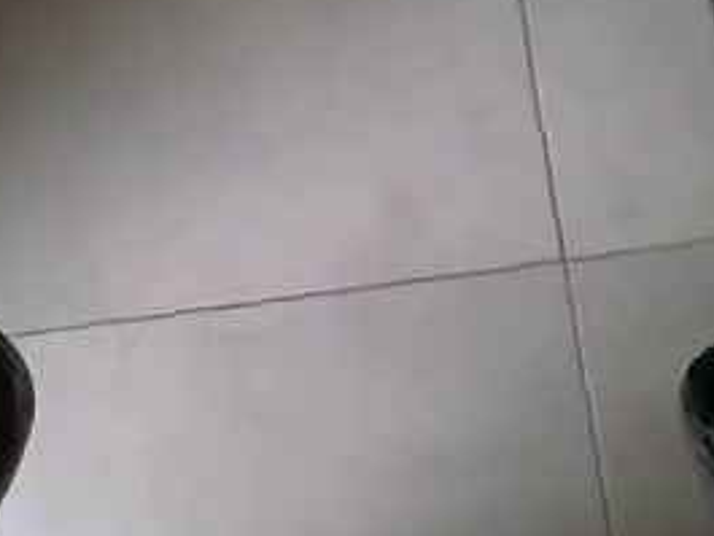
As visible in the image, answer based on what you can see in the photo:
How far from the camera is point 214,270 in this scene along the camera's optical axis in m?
0.676

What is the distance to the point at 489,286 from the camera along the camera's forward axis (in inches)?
26.22

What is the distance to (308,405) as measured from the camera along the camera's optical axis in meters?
0.659

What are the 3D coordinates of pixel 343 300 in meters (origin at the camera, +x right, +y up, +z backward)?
(-0.010, -0.020, -0.667)

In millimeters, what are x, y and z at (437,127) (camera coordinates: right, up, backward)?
(49, 88, -682)

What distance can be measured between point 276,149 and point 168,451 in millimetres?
202

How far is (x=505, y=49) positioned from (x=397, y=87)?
71mm

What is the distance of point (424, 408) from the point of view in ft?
2.152

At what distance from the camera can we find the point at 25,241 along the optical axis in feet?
2.288

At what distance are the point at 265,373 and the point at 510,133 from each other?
0.212m

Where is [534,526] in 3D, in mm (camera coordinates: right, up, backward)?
(102, -151, -644)

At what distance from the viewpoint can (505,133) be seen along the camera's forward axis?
2.226ft

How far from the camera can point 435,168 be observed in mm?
678

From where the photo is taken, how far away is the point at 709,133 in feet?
2.205

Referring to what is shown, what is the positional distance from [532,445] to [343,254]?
6.32 inches

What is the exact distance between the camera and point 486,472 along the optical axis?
0.649 metres

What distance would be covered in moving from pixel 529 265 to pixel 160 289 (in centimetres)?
22.9

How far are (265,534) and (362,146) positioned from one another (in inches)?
9.70
